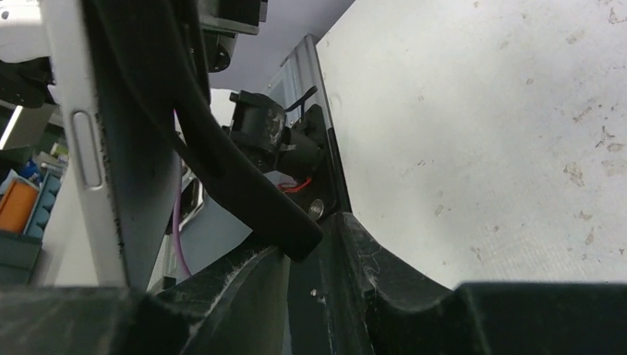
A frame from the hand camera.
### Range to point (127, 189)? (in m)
0.091 meters.

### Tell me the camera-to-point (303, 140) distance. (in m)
0.551 meters.

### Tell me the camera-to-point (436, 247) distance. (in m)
0.381 meters.

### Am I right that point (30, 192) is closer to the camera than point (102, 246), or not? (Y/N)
N.

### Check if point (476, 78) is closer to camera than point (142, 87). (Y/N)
N.

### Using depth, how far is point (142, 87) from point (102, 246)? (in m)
0.038 meters.

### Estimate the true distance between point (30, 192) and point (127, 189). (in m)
2.911 meters.

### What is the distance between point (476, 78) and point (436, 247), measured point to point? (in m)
0.179 meters.

